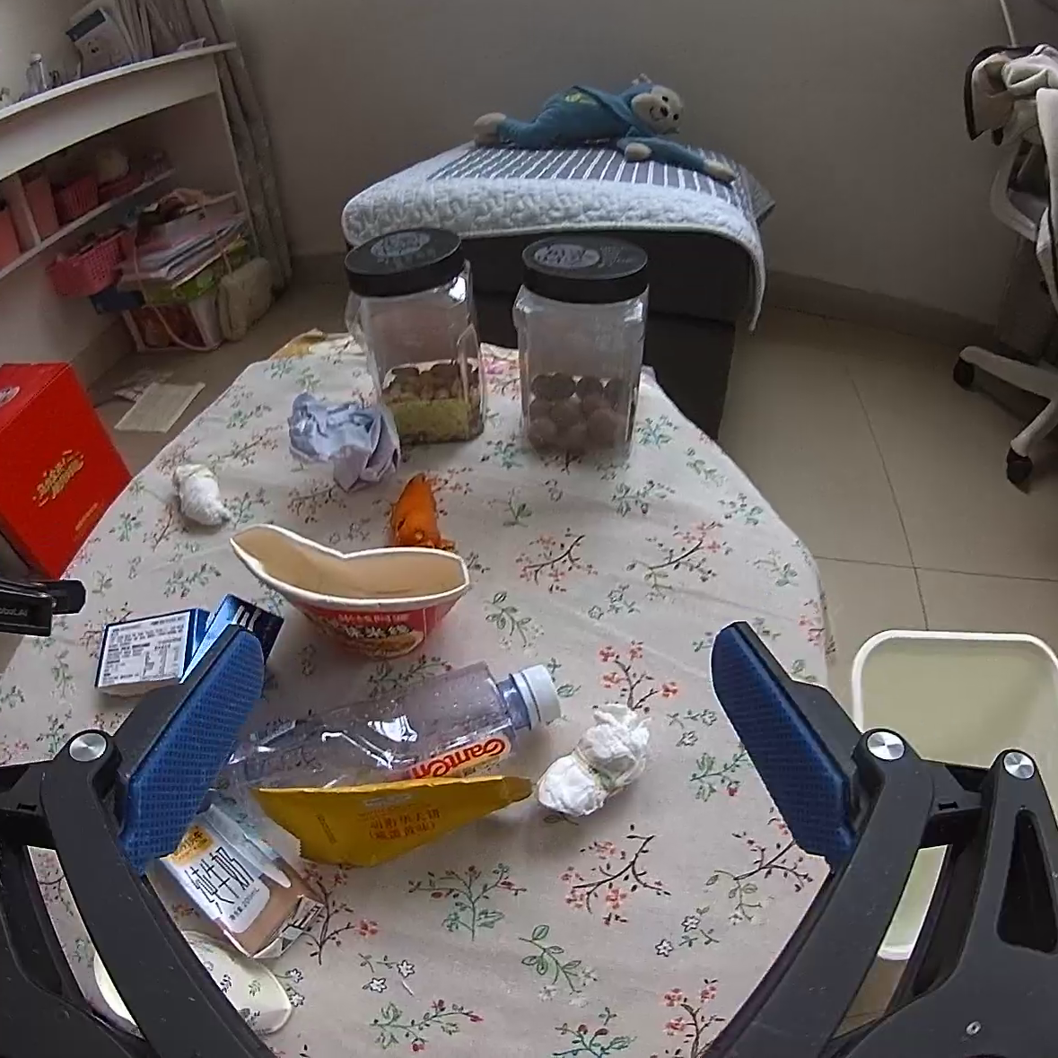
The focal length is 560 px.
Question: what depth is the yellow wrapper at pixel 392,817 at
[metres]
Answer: 0.235 metres

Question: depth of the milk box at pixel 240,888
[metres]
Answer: 0.198 metres

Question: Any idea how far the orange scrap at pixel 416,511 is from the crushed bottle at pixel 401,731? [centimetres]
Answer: 16.7 centimetres

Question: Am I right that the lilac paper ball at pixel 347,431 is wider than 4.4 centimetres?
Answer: Yes

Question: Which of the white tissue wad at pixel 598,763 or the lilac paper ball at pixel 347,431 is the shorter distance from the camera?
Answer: The white tissue wad

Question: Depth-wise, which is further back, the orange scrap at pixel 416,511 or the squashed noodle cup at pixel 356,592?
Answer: The orange scrap

